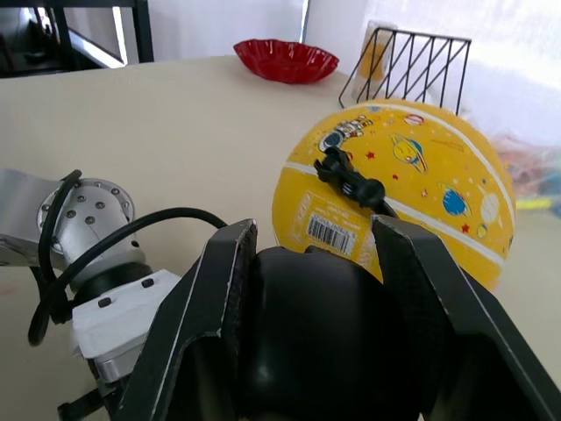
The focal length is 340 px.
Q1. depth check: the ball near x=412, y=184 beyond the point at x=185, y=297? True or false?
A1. true

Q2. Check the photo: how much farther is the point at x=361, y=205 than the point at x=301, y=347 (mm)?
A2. 104

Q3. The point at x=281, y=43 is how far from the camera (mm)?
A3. 870

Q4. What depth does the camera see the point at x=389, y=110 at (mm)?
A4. 219

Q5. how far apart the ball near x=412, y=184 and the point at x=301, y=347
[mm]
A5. 148

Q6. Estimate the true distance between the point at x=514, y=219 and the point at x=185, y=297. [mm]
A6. 229

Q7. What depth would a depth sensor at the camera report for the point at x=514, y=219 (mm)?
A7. 220

